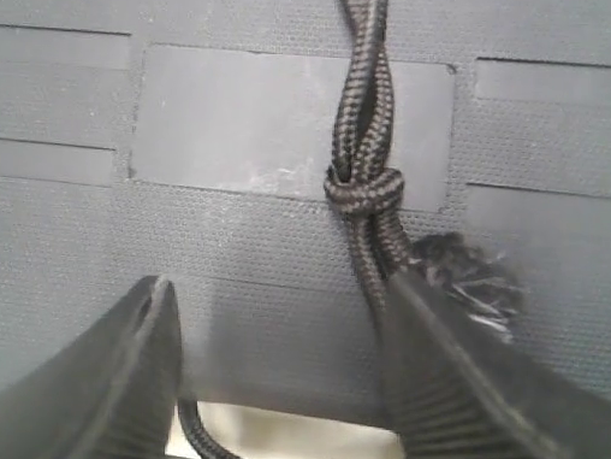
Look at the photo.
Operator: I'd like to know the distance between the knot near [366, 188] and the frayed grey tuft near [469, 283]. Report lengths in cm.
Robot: 4
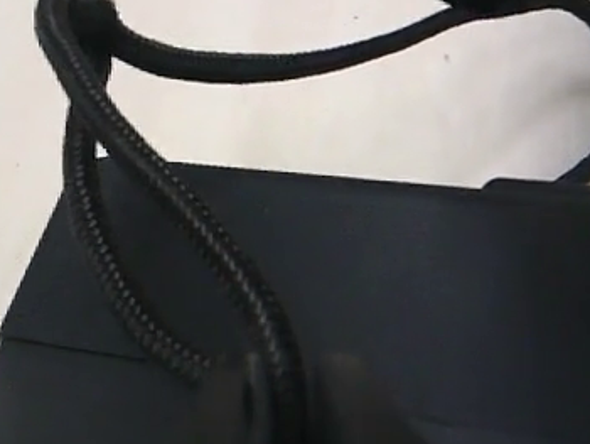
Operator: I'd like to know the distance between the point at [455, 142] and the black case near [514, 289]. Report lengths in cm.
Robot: 11
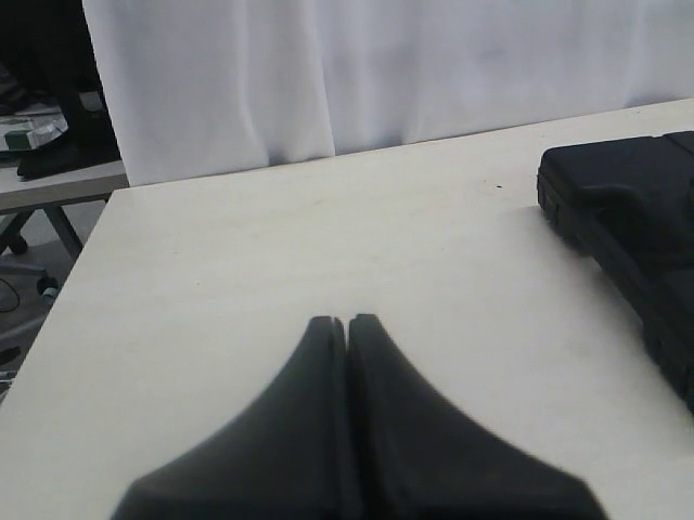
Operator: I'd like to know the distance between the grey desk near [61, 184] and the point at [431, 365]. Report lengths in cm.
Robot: 55
